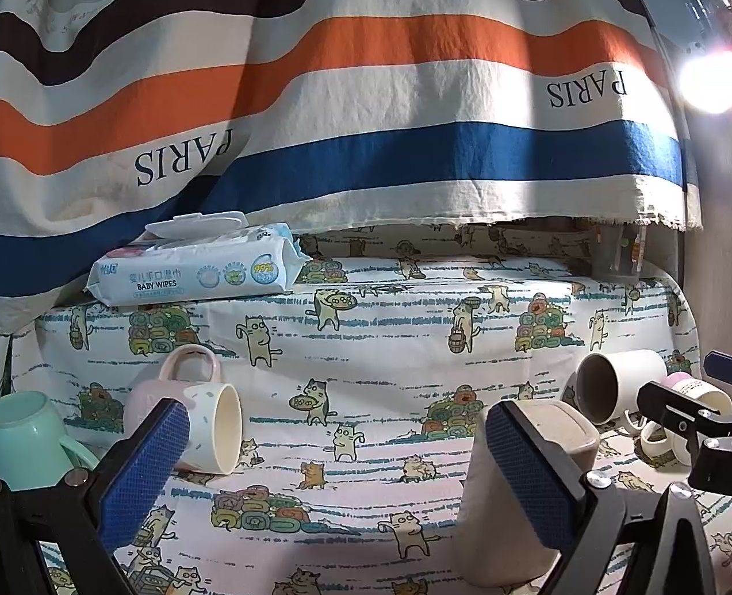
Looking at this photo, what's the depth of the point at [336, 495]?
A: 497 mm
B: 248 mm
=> B
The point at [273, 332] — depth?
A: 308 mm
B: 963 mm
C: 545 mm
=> A
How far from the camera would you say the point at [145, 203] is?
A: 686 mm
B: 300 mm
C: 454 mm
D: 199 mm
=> B
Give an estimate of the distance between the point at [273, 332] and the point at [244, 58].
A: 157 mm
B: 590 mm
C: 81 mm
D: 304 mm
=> D
